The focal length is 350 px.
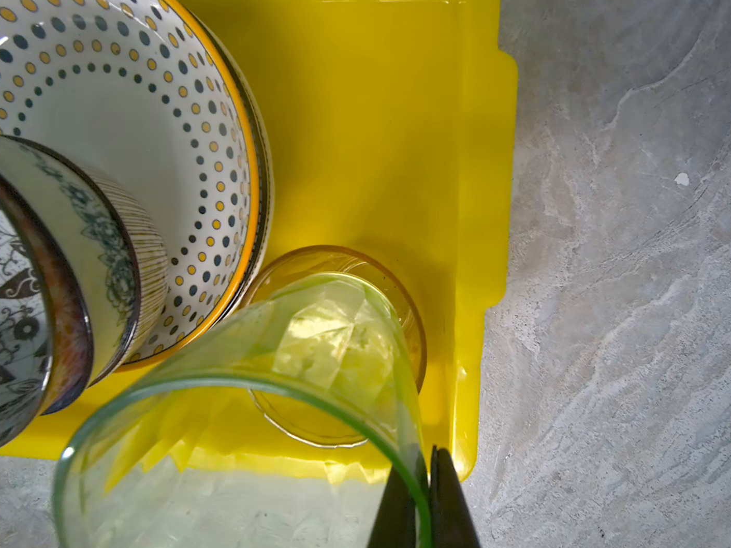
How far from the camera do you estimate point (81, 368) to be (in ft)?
0.508

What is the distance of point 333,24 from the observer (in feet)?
0.713

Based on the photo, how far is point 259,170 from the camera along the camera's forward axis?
19.0 cm

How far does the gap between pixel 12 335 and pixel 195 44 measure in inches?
6.23

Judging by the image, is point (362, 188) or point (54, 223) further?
point (362, 188)

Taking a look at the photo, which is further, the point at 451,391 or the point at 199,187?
the point at 199,187

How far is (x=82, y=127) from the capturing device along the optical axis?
0.230 meters

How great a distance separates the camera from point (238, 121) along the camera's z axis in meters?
0.184

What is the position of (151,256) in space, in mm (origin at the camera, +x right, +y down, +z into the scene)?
(-96, -8, 180)

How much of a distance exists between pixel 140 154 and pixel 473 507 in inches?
12.15

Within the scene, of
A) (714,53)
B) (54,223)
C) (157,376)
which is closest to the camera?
(157,376)

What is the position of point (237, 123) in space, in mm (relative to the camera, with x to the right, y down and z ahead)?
(-62, -71, 188)

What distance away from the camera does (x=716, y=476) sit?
207 mm

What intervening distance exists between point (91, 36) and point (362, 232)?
0.176 meters

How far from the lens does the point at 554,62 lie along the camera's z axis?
0.196m

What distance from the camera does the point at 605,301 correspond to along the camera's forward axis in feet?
0.683

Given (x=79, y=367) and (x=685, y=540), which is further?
(x=685, y=540)

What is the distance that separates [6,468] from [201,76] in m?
0.338

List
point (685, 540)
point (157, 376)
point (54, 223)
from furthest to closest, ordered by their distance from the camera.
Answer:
point (685, 540), point (54, 223), point (157, 376)

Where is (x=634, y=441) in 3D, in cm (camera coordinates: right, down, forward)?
(18.6, 10.9, 21.7)

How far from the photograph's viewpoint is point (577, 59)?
192 mm

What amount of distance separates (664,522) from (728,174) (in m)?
0.228

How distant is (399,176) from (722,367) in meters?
0.243
